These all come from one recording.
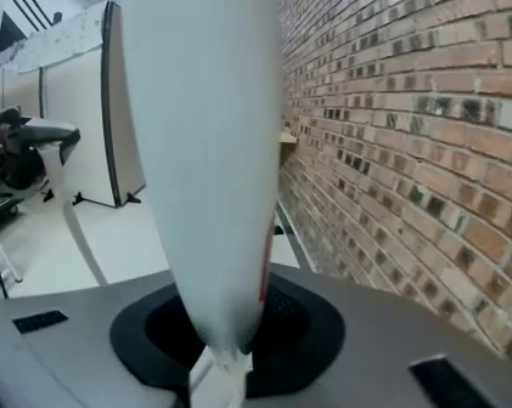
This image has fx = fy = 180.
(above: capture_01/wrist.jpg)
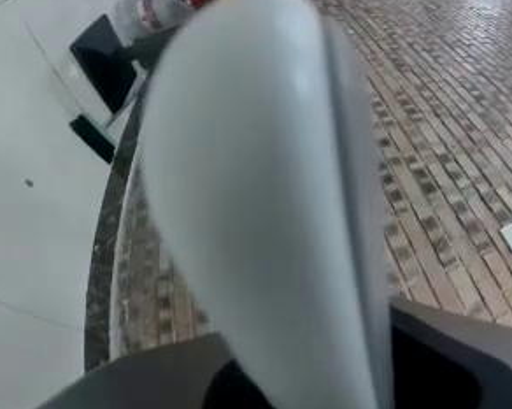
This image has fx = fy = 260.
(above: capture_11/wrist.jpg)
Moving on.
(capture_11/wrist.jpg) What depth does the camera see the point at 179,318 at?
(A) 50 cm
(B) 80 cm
(B) 80 cm

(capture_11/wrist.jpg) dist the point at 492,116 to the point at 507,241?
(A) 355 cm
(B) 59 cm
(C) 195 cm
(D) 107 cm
(B) 59 cm

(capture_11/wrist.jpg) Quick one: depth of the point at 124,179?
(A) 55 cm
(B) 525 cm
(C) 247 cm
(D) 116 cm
(D) 116 cm

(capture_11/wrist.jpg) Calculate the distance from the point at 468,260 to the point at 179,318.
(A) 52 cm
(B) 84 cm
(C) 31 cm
(B) 84 cm

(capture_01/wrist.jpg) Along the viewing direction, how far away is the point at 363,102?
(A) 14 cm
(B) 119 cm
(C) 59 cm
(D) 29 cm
(C) 59 cm

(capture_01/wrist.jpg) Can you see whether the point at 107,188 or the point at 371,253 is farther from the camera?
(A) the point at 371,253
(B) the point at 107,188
(B) the point at 107,188

